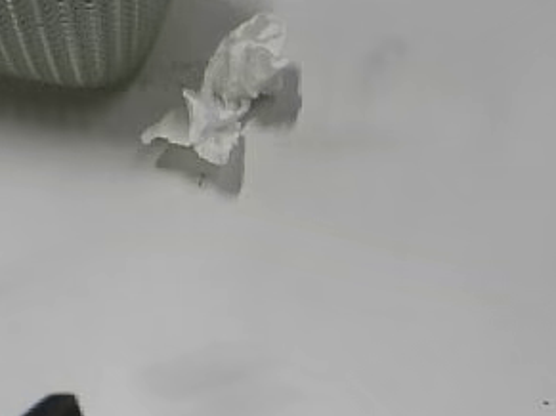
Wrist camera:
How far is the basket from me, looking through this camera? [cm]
42.7 centimeters
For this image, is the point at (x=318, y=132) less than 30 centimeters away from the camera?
Nope
